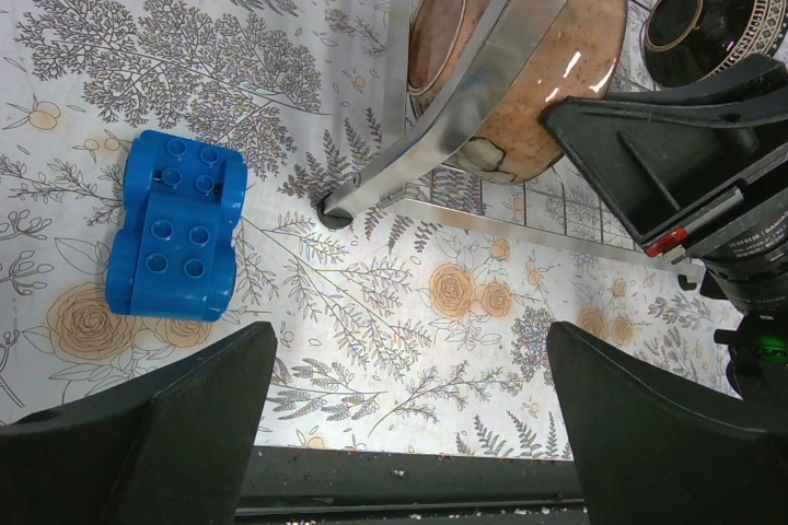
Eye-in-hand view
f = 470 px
- longest side of the blue toy brick @ (171, 259): 9cm
- viewer distance to the brown bowl @ (509, 152): 23cm
